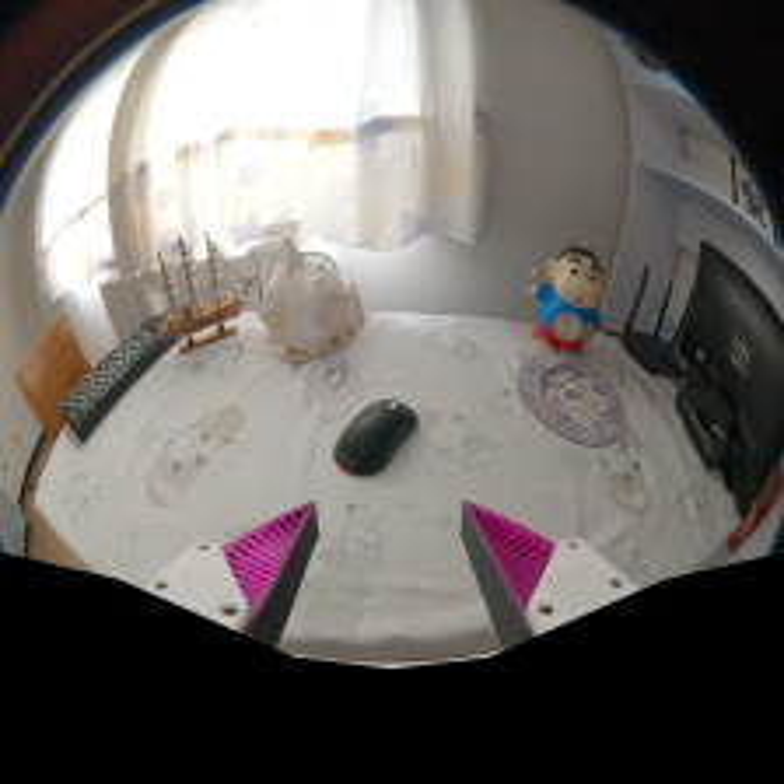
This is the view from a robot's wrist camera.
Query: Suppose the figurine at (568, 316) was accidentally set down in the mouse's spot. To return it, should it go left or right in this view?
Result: right
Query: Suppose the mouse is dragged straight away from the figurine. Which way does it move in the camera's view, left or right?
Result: left
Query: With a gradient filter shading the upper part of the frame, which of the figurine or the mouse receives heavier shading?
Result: the figurine
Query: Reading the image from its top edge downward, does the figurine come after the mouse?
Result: no
